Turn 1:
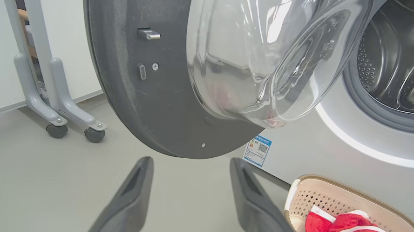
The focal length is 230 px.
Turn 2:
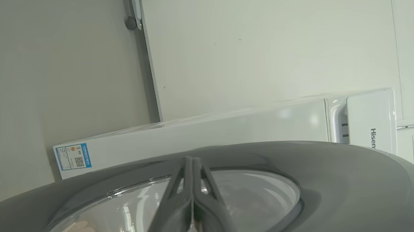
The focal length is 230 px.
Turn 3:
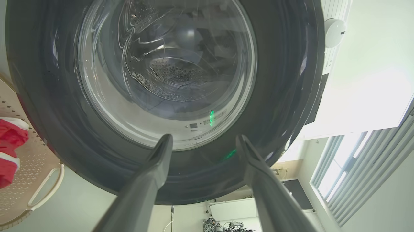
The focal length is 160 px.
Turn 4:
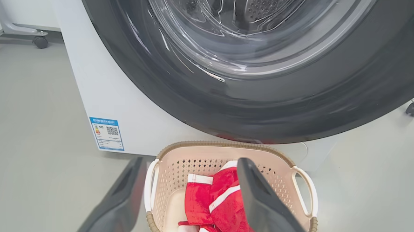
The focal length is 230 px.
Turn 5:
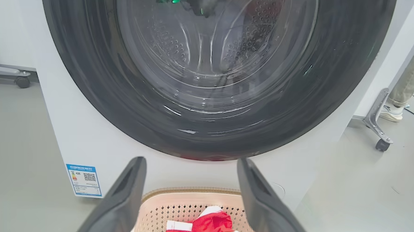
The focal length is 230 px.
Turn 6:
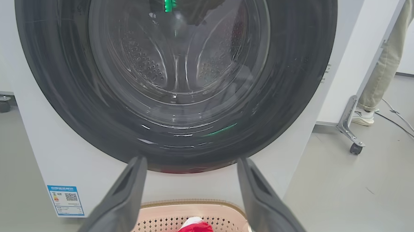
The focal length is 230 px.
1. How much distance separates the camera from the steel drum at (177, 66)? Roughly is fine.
0.42 meters.
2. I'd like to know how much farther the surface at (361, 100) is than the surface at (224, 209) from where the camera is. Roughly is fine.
0.85 meters.
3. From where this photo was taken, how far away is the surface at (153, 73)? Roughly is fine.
0.42 meters.
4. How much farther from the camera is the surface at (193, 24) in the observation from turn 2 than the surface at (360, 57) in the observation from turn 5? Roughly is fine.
0.58 meters.
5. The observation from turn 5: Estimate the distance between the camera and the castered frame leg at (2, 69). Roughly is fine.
0.86 meters.
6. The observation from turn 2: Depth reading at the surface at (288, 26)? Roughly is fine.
0.81 meters.
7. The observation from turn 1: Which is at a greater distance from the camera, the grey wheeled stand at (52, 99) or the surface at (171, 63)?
The grey wheeled stand at (52, 99).
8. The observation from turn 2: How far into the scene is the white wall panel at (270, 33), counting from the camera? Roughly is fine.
0.83 meters.
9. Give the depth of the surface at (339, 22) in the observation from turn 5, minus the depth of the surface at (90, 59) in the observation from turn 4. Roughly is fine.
-0.08 meters.
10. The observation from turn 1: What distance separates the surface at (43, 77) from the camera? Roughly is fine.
0.72 meters.
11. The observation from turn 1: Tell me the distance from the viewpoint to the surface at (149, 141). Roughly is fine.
0.28 meters.
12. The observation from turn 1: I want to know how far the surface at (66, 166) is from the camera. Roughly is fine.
0.63 meters.
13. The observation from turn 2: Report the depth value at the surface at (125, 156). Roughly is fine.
0.52 meters.
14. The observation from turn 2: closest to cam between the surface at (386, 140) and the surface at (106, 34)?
The surface at (386, 140).
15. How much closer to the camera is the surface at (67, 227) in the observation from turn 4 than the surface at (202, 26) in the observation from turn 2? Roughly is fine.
0.46 meters.
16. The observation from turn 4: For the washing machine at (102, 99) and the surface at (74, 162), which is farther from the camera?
The surface at (74, 162).
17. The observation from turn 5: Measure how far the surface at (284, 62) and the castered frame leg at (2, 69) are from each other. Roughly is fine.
1.07 meters.
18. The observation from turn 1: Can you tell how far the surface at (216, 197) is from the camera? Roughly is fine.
0.61 meters.
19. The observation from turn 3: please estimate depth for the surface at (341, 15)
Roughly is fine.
0.28 meters.
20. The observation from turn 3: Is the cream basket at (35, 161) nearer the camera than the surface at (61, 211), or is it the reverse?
The cream basket at (35, 161).
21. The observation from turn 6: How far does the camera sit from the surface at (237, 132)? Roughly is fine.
0.43 meters.
